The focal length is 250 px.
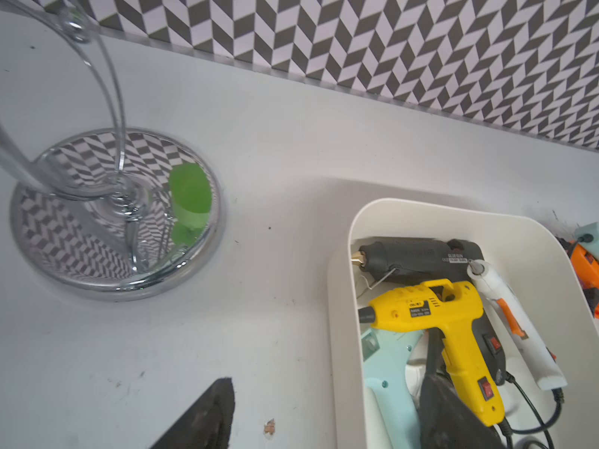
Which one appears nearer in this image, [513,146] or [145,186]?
[145,186]

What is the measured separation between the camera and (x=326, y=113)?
0.37 metres

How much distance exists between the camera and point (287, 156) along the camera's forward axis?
316mm

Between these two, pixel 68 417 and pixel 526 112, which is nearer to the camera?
pixel 68 417

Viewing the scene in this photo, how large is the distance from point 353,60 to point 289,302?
1.134 feet

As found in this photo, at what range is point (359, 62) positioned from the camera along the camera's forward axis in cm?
39.0

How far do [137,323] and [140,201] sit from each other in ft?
0.33

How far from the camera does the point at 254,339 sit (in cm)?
21.8

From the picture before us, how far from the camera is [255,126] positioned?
32.4cm

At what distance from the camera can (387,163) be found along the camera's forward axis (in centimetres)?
36.3

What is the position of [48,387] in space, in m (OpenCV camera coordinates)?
(-0.174, 0.106, 0.176)

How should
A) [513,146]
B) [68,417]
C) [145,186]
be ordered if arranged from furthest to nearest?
[513,146] → [145,186] → [68,417]

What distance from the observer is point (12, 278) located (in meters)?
0.19

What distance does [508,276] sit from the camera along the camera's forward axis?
1.025 feet

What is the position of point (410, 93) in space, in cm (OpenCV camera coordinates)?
(19.6, -21.4, 44.5)

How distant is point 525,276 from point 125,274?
1.415 feet

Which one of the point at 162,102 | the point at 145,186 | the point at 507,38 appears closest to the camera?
the point at 145,186

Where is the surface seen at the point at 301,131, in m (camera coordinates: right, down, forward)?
(0.005, -0.115, 0.342)

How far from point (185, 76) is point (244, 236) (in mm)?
219

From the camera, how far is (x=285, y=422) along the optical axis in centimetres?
19.8

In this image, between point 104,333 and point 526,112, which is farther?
point 526,112

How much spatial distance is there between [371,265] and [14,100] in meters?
0.37

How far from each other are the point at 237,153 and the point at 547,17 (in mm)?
490
